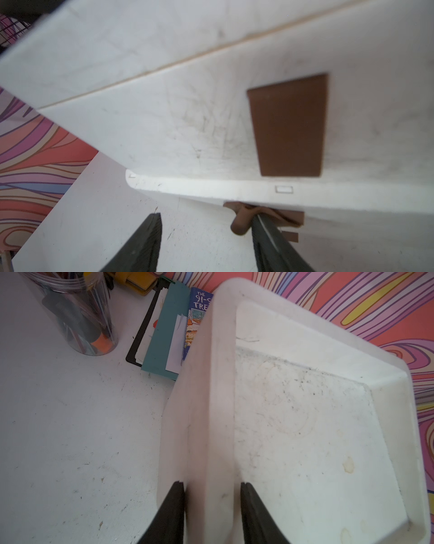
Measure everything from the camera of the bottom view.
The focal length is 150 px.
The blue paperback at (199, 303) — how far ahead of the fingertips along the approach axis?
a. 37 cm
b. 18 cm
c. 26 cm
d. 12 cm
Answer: a.
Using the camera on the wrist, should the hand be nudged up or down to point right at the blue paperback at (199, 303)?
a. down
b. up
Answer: b.
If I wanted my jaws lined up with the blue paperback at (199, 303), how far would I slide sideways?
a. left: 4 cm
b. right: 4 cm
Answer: a.
